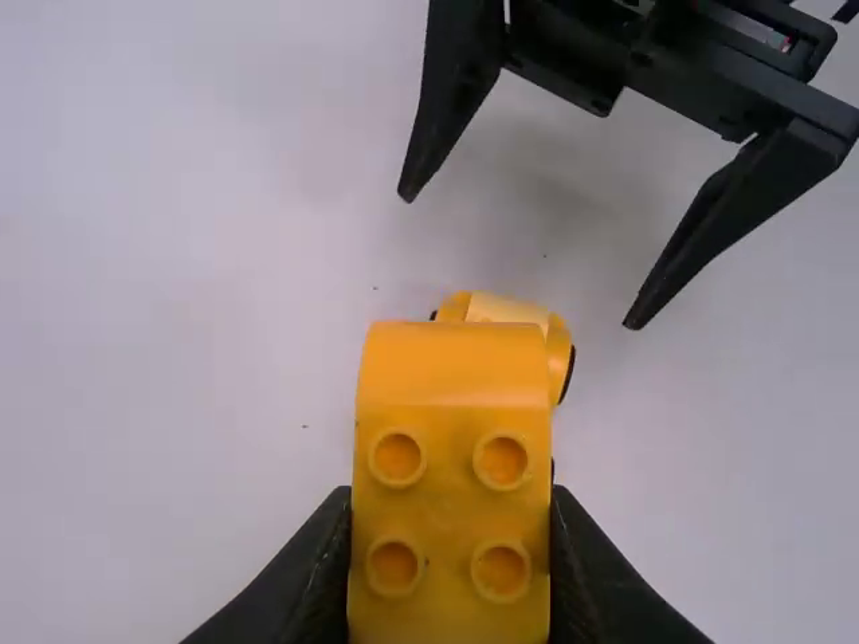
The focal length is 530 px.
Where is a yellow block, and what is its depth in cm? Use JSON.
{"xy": [451, 483], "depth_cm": 8.6}
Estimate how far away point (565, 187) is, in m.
0.275
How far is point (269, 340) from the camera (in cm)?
23.8
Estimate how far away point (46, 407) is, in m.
0.224
